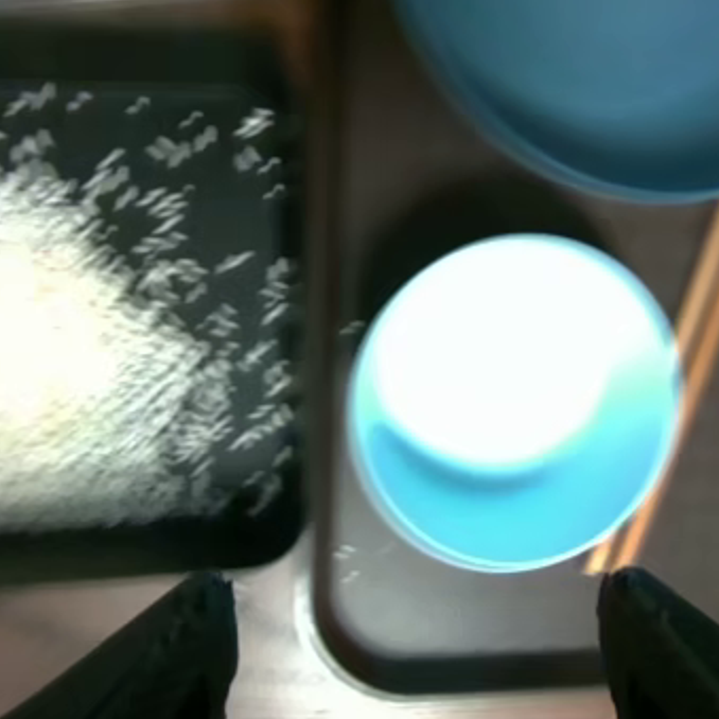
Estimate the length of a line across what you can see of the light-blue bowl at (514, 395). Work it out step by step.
Physical size ~ 12.3 cm
Edge pixels: (392, 525), (638, 280)
Size in pixels = sqrt((638 - 392)**2 + (525 - 280)**2) = 347 px
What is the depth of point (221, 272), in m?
0.269
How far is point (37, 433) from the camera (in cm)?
26.3
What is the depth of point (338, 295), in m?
0.276
